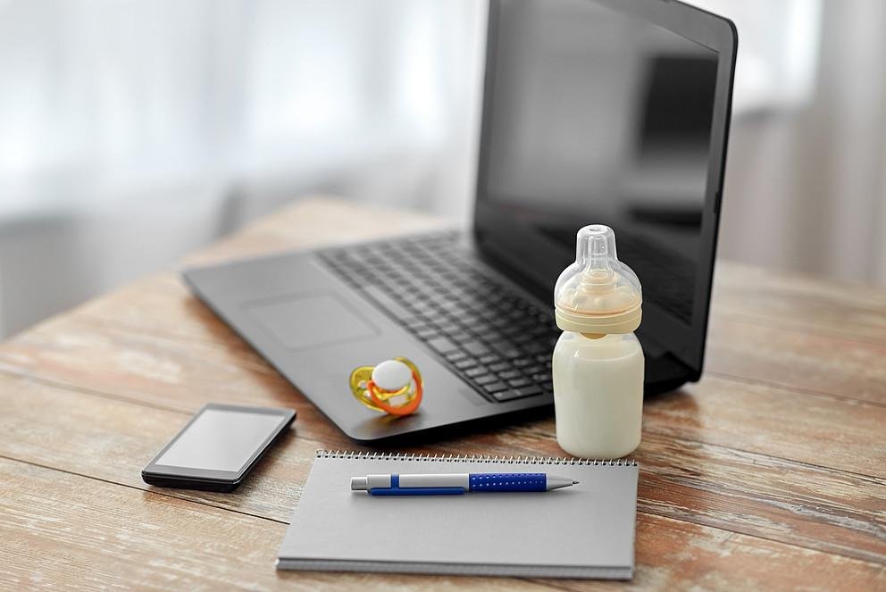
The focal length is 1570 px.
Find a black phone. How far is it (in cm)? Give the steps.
Pixel: (218, 447)
Edges: (145, 481), (295, 412)
Size in pixels = sqrt((295 - 145)^2 + (481 - 412)^2) = 165 px
Real size: about 11.2 cm
Depth = focal length * real size / size in pixels = 1570 * 11.2 / 165 = 106.6 cm
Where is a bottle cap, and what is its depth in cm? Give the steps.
Pixel: (597, 287)
Edges: (592, 224), (601, 334)
Size in pixels = sqrt((601 - 592)^2 + (334 - 224)^2) = 110 px
Real size: about 7.0 cm
Depth = focal length * real size / size in pixels = 1570 * 7.0 / 110 = 99.9 cm
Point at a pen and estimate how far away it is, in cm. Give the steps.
Pixel: (458, 483)
Edges: (351, 485), (576, 481)
Size in pixels = sqrt((576 - 351)^2 + (485 - 481)^2) = 225 px
Real size: about 14.2 cm
Depth = focal length * real size / size in pixels = 1570 * 14.2 / 225 = 99.1 cm
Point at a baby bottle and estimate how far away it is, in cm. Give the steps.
Pixel: (598, 351)
Edges: (597, 224), (598, 456)
Size in pixels = sqrt((598 - 597)^2 + (456 - 224)^2) = 232 px
Real size: about 15.1 cm
Depth = focal length * real size / size in pixels = 1570 * 15.1 / 232 = 102.2 cm
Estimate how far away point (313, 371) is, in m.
1.17
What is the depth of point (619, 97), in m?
1.25
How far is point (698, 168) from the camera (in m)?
1.11
